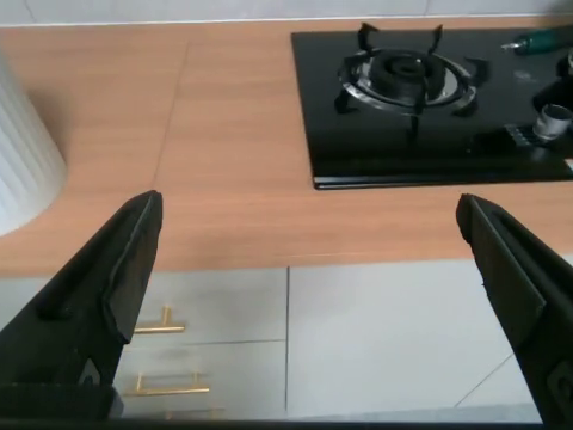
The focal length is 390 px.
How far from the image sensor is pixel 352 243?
16.71 inches

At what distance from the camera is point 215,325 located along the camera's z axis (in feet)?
1.801

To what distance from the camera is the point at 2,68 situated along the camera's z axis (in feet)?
1.226

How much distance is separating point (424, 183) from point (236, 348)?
0.385m

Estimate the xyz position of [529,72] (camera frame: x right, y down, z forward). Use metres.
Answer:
(0.401, -0.236, 0.643)

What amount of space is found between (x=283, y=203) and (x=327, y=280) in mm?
101

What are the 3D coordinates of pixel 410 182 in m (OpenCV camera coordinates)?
(0.151, -0.040, 0.478)

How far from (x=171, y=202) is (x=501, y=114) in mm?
481

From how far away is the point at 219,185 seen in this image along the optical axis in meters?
0.471

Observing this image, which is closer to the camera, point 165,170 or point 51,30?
point 165,170

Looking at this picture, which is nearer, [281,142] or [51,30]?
[281,142]

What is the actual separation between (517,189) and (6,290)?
60.0 cm

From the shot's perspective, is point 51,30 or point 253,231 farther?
point 51,30

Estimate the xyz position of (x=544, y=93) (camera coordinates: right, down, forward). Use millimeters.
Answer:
(401, -188, 604)

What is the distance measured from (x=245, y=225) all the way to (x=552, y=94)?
1.719ft

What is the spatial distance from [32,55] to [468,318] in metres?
0.841

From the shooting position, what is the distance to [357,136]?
53.1 cm

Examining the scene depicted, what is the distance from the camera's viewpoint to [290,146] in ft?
1.705

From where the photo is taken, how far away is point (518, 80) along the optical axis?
62.5 centimetres

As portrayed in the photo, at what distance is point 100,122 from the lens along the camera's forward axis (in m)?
0.548

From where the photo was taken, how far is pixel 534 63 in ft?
2.166
